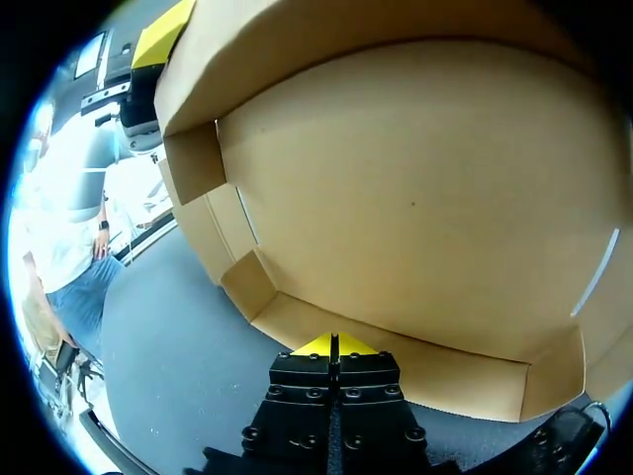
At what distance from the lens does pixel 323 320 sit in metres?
0.133

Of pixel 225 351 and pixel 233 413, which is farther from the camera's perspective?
pixel 225 351

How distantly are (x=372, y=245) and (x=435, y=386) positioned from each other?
79 mm

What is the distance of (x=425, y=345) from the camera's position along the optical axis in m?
0.101

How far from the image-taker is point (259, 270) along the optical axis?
0.157m

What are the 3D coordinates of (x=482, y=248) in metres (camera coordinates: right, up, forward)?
(0.060, 0.002, 0.068)

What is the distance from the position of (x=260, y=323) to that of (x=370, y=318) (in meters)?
0.082

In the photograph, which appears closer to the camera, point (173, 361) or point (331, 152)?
point (331, 152)

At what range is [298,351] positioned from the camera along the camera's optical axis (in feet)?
0.300

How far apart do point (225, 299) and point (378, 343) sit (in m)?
0.143

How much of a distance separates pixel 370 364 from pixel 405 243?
0.052 metres

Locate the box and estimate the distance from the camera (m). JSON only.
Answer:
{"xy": [415, 198], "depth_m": 0.075}

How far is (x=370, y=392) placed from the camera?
6.4 centimetres

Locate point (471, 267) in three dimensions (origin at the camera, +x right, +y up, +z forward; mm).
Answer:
(58, -6, 73)

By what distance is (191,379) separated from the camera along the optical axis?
101 mm

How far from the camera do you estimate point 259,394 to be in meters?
0.094

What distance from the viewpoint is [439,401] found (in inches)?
2.80

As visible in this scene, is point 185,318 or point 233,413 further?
point 185,318
